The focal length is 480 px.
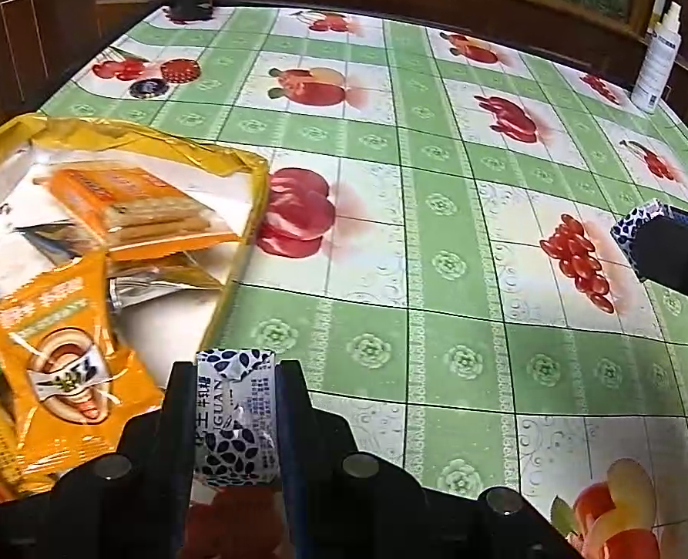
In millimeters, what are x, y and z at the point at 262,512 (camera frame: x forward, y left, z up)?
(178, 29, -96)

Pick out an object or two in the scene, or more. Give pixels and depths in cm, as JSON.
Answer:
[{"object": "nougat candy", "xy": [235, 418], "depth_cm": 11.0}]

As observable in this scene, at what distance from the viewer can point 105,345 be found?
6.25 inches

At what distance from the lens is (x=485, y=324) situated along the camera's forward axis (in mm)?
266

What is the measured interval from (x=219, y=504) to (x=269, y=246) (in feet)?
0.497

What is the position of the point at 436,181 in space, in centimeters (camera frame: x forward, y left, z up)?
(34.9, -7.1, 7.2)

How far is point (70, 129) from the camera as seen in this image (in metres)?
0.265

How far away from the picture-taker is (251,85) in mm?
409

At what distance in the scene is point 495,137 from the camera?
0.415 metres

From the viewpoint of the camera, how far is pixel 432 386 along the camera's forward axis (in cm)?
23.3

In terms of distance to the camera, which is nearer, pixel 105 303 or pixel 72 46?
pixel 105 303

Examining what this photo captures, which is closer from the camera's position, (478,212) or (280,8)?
(478,212)

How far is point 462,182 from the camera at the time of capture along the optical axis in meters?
0.354

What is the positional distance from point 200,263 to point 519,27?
1296 millimetres

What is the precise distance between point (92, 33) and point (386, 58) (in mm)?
1119

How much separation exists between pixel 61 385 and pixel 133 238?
0.076 meters

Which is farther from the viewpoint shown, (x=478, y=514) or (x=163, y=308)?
(x=163, y=308)

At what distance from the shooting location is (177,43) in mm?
463
